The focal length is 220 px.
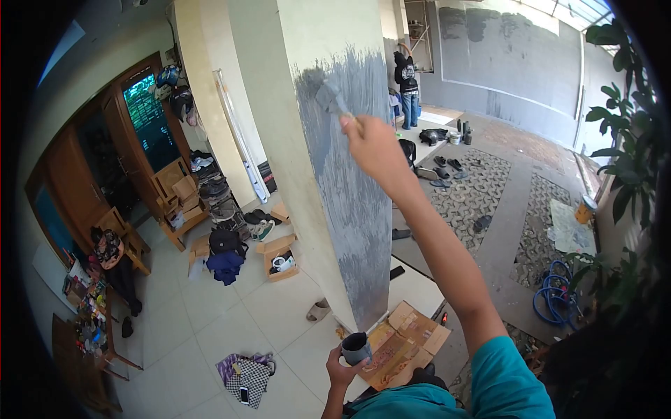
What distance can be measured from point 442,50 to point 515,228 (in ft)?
13.353

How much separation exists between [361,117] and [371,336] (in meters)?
1.300

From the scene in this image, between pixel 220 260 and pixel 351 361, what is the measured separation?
5.591 feet

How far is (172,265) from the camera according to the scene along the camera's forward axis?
66.96 inches

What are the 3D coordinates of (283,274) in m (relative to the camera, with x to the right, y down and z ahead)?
(-0.503, 0.551, 1.667)

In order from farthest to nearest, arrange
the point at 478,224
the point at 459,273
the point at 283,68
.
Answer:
the point at 478,224, the point at 283,68, the point at 459,273

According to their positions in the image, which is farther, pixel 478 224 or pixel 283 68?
pixel 478 224

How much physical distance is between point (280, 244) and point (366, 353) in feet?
4.990

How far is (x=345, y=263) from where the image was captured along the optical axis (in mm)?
637

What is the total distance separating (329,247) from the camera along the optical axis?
1.929ft

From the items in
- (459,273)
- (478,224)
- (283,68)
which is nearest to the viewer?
(459,273)

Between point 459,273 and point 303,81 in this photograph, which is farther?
point 303,81

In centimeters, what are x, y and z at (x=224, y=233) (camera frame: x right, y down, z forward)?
(-107.9, 23.8, 170.9)

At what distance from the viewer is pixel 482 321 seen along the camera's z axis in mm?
216

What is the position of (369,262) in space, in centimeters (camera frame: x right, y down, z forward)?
(8.7, 19.7, 74.9)

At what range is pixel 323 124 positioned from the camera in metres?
0.384

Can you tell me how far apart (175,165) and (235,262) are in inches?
56.48

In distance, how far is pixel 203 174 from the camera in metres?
2.034

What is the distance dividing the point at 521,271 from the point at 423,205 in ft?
6.489

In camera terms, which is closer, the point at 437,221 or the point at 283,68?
the point at 437,221

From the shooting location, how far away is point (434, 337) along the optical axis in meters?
1.127

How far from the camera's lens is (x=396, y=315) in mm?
1282

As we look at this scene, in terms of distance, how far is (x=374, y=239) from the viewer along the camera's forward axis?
0.711 metres
